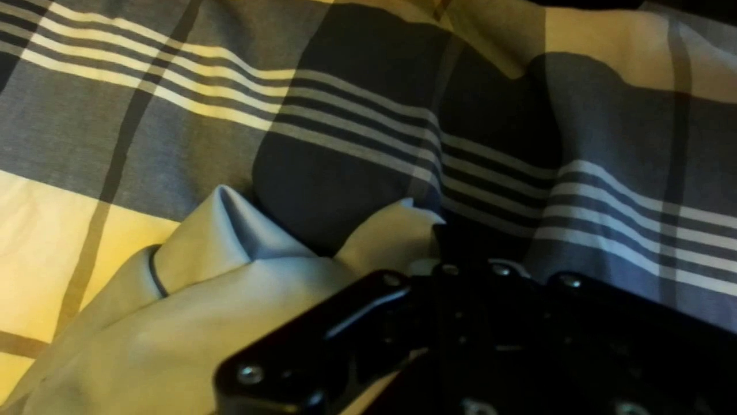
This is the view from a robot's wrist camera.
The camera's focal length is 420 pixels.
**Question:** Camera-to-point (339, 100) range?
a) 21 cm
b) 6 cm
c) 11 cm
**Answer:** a)

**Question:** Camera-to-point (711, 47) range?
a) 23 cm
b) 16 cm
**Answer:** a)

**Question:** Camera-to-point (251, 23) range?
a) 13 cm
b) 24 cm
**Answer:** b)

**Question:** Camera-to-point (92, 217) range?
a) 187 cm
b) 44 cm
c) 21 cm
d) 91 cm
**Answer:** c)

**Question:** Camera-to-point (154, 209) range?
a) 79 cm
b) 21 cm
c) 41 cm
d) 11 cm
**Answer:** b)

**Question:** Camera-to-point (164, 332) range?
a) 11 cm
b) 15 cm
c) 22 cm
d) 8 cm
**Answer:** b)

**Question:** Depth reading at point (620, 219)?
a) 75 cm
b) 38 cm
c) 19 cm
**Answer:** c)

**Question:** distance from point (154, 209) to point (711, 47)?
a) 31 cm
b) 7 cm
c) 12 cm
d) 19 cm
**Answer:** a)

